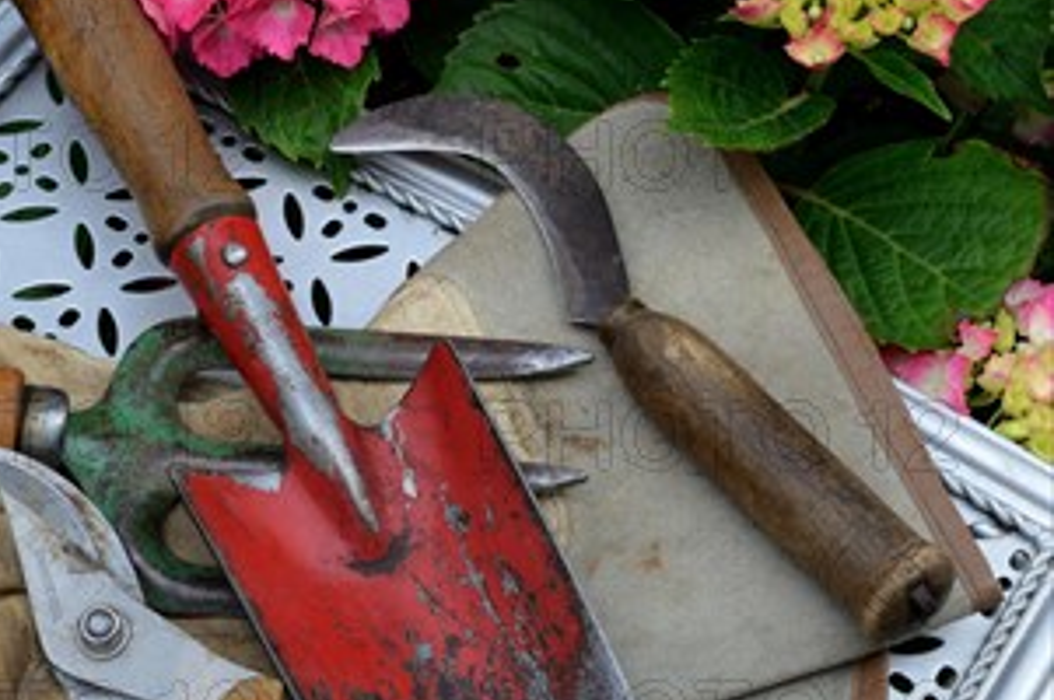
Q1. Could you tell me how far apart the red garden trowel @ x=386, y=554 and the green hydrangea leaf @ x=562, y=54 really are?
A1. 0.253 m

